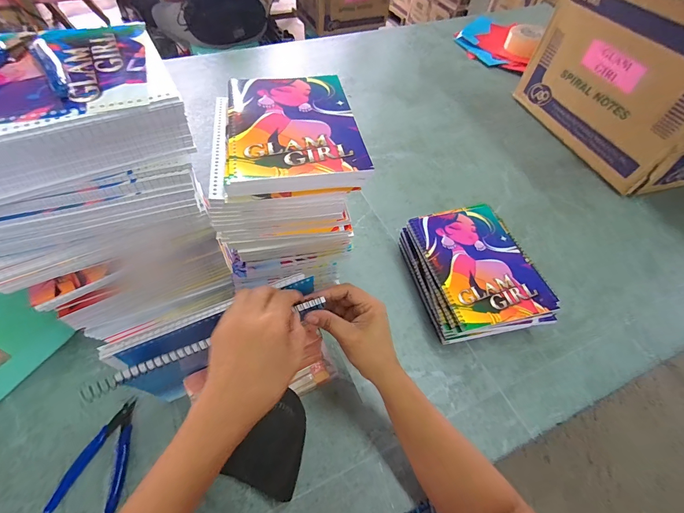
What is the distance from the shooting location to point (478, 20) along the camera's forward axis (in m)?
1.20

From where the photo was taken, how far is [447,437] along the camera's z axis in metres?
0.35

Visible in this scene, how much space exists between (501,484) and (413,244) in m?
0.32

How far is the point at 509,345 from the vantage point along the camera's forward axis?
519 millimetres

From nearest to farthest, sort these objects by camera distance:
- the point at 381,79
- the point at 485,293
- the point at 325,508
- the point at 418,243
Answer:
the point at 325,508
the point at 485,293
the point at 418,243
the point at 381,79

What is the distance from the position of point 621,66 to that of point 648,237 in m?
0.35

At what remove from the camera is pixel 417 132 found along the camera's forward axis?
0.81 meters

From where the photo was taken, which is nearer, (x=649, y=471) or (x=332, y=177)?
(x=332, y=177)

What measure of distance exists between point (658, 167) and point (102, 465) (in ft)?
3.39

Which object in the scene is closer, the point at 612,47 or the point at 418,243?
the point at 418,243

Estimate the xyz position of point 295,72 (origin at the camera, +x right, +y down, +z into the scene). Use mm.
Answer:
(-141, -556, 992)

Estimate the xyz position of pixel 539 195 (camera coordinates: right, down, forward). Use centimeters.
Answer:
(42.6, -13.1, 72.8)

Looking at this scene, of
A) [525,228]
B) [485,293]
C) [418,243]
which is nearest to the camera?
[485,293]

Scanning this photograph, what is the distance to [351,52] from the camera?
1.08m

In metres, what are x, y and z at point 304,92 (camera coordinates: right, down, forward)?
(-0.049, -0.211, 0.422)

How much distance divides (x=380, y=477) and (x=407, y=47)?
1202 mm

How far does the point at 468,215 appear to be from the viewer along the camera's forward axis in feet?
1.85

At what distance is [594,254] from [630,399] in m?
1.32

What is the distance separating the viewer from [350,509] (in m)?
0.39

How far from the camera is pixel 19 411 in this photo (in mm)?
420

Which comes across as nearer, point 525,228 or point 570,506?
point 525,228

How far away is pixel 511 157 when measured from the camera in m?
0.79

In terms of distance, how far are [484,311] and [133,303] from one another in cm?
48.1
